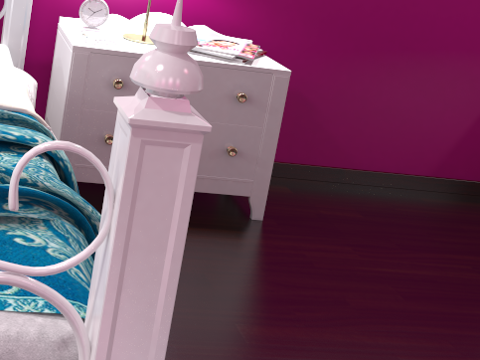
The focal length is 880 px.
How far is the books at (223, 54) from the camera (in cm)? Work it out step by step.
Endpoints: (191, 50), (263, 54)
Actual span ≈ 25.2 cm
Span in pixels = √((263 - 191)² + (54 - 50)²) = 72 px
Distance from the camera = focal length × actual span / span in pixels = 880 × 25.2 / 72 = 308.0 cm
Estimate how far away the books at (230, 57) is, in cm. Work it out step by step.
Endpoints: (190, 50), (253, 59)
Actual span ≈ 22.4 cm
Span in pixels = √((253 - 190)² + (59 - 50)²) = 64 px
Distance from the camera = focal length × actual span / span in pixels = 880 × 22.4 / 64 = 308.0 cm
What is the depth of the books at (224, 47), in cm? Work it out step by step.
Endpoints: (197, 44), (263, 54)
Actual span ≈ 23.3 cm
Span in pixels = √((263 - 197)² + (54 - 44)²) = 67 px
Distance from the camera = focal length × actual span / span in pixels = 880 × 23.3 / 67 = 306.0 cm
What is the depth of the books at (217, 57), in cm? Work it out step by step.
Endpoints: (192, 49), (251, 63)
Actual span ≈ 21.4 cm
Span in pixels = √((251 - 192)² + (63 - 49)²) = 61 px
Distance from the camera = focal length × actual span / span in pixels = 880 × 21.4 / 61 = 308.7 cm
